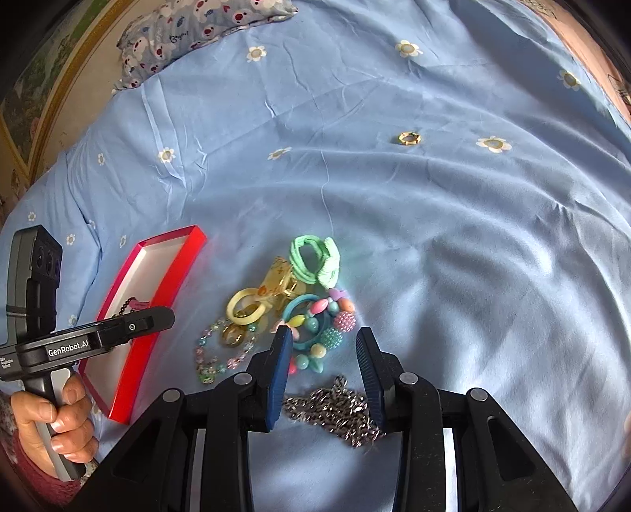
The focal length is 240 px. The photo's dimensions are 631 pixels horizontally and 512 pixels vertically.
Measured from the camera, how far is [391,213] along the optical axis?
18.9cm

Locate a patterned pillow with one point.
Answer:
(196, 28)

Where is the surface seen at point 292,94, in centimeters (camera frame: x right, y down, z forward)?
(-5.7, -35.7, 39.4)

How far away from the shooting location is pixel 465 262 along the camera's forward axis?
0.139 m

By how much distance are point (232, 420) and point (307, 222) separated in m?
0.204

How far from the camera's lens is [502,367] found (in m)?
0.092

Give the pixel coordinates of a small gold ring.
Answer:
(409, 137)

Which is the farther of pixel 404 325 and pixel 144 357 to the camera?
pixel 144 357

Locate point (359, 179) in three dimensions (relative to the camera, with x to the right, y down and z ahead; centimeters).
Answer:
(4.1, -9.6, 24.1)

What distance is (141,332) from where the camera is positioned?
146 millimetres

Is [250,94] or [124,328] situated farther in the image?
[250,94]

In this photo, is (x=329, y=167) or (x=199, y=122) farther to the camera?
(x=199, y=122)

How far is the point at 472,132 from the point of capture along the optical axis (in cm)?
23.7

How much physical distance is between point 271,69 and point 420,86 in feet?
1.013

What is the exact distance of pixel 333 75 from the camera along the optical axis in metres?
0.357

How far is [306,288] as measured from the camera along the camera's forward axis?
0.178 metres

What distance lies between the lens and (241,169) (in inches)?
16.28

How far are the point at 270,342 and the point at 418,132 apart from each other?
0.309 meters

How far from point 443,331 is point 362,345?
0.171ft
